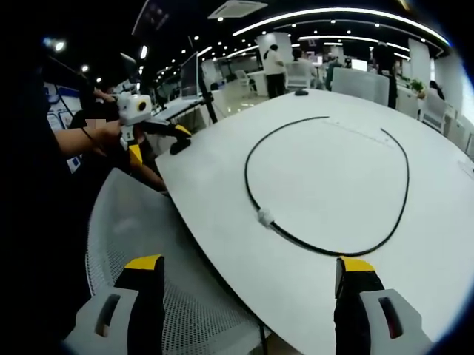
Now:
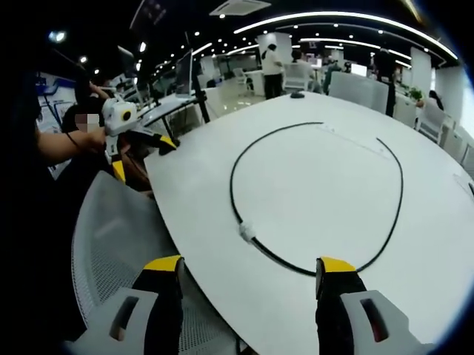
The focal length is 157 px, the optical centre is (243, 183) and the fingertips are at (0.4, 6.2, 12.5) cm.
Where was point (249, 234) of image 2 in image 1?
[268, 219]
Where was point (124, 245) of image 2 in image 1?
[140, 239]
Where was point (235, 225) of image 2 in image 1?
[252, 211]
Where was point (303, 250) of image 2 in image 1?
[320, 232]
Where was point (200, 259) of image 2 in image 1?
[220, 248]
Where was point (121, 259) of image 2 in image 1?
[136, 253]
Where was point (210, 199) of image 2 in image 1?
[226, 190]
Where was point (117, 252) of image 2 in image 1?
[132, 245]
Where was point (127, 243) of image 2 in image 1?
[141, 237]
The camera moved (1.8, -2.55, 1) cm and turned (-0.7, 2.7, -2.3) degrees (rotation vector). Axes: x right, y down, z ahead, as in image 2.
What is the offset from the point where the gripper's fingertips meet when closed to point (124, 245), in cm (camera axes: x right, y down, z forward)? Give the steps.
Match in image 1: (140, 239)
Lens distortion: too large to triangulate
Depth ≈ 21.2 cm
Right of the camera ≈ -22.4 cm
Down from the camera ≈ 11.6 cm
Offset = (right, down, depth) − fingertips = (-22.4, 11.6, 21.2) − (0.4, 6.2, 12.5) = (-22.8, 5.4, 8.7) cm
Would closing now pinch that exact spot? no
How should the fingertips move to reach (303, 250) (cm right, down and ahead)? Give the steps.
Match in image 1: (320, 232)
Lens distortion: too large to triangulate
Depth ≈ 22.3 cm
Right of the camera ≈ 9.5 cm
Down from the camera ≈ 10.7 cm
Offset = (right, down, depth) − fingertips = (9.5, 10.7, 22.3) − (0.4, 6.2, 12.5) = (9.1, 4.5, 9.8) cm
Would closing now pinch that exact spot? no
